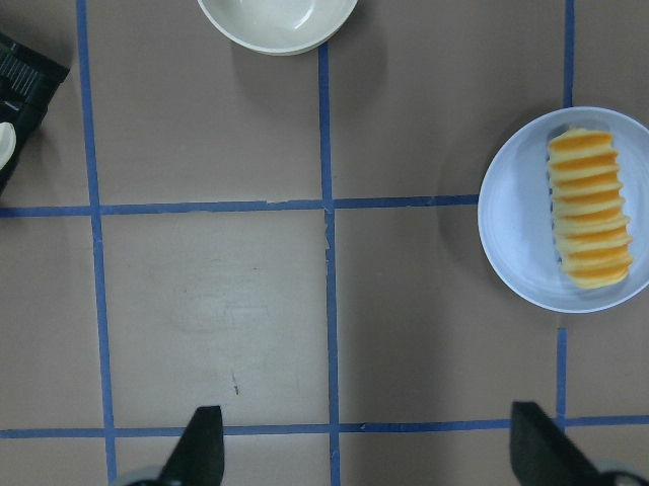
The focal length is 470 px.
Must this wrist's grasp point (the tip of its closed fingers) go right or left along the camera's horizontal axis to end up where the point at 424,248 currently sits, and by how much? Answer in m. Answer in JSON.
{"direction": "right", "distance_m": 0.088}

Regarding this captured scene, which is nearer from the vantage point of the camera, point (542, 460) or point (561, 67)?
point (542, 460)

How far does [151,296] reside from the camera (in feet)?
1.614

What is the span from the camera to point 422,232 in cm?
48.3

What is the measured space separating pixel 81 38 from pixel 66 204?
0.545 ft

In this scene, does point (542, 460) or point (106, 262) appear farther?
point (106, 262)

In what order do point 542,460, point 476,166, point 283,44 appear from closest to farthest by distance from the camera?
point 542,460 < point 283,44 < point 476,166

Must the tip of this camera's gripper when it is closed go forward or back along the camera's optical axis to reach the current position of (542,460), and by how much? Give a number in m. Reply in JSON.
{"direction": "back", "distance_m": 0.037}

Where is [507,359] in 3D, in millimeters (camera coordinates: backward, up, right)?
(-495, -121, 190)

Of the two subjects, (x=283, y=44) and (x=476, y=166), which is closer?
(x=283, y=44)

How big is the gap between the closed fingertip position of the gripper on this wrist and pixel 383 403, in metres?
0.361

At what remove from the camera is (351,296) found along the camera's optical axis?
0.490 metres

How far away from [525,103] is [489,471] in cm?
38.9

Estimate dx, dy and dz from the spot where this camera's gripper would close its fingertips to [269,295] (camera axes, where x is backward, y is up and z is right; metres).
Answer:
(-0.330, 0.005, -0.073)

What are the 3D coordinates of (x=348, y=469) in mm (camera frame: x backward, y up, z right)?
(-507, -242, 23)

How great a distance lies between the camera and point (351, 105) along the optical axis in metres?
0.471

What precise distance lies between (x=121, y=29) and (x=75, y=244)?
0.222 metres

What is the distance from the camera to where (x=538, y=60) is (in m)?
0.467

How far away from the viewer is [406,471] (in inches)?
19.95

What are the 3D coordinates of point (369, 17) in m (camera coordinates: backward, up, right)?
(-0.463, 0.224, 0.042)

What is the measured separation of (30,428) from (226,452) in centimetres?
21.4

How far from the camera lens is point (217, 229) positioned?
0.485 meters

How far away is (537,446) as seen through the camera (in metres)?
0.125

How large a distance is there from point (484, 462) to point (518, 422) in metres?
0.425

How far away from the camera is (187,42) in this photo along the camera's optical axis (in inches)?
18.39

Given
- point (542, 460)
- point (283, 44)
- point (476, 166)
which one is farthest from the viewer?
point (476, 166)

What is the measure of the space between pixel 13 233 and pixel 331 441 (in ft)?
1.308
